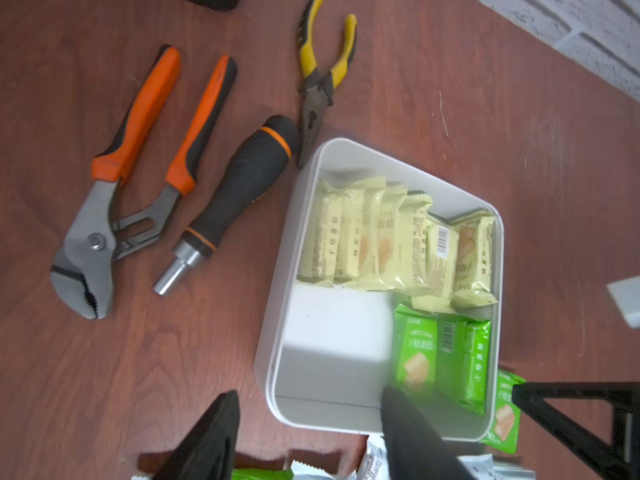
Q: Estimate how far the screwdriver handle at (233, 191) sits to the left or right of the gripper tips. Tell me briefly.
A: Should be 2 inches to the left.
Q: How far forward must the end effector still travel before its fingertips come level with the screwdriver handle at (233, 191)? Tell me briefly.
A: 5 inches more.
